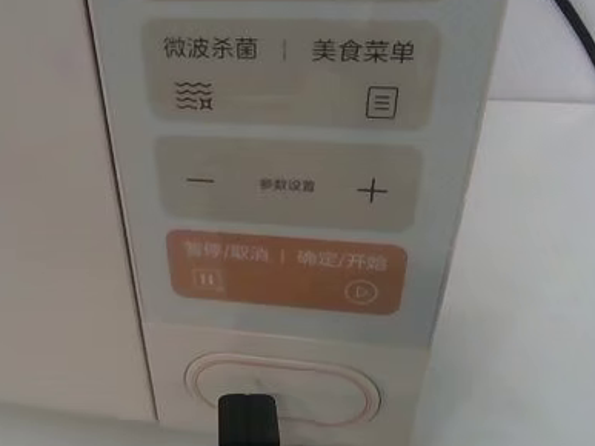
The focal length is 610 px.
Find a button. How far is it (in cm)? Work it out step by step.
Location: (320, 394)
Endpoints: (186, 377), (379, 401)
Size in pixels = sqrt((379 - 186)^2 + (401 - 377)^2) = 194 px
Real size: about 5.9 cm
Depth = focal length * real size / size in pixels = 610 * 5.9 / 194 = 18.6 cm
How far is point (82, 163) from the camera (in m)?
0.150
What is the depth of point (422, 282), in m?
0.152
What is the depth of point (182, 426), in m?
0.205
